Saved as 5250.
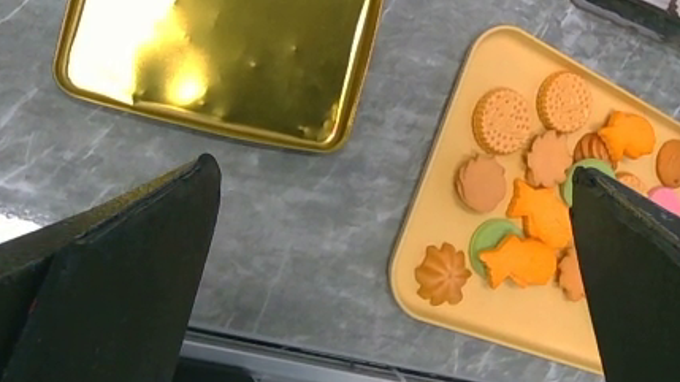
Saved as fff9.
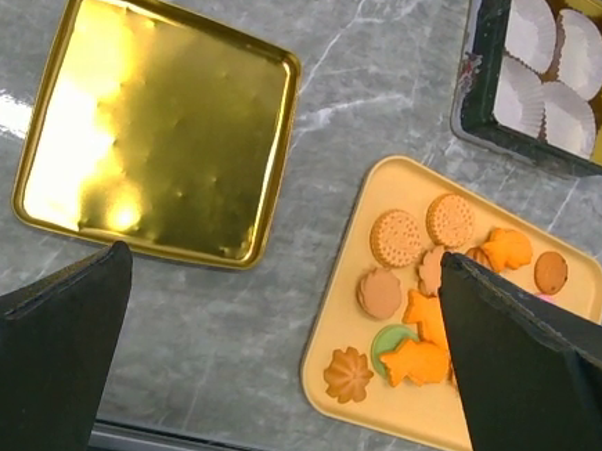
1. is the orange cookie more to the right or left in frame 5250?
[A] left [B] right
B
